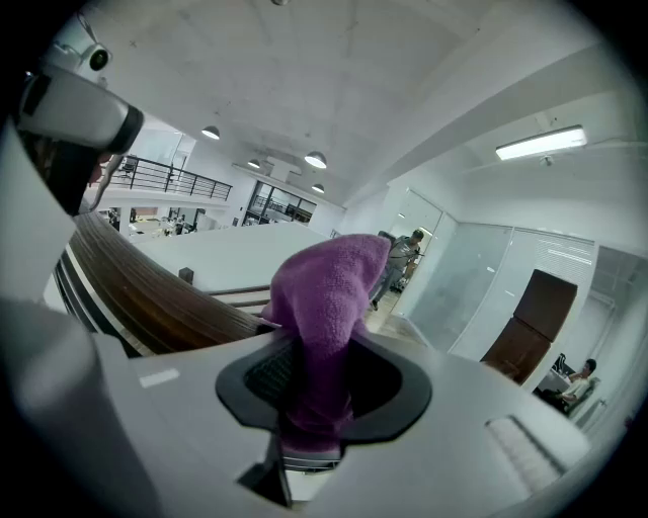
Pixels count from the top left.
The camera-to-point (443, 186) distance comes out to 2.27m.
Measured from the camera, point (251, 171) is 5.84m away.
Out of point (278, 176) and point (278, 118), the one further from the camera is point (278, 176).
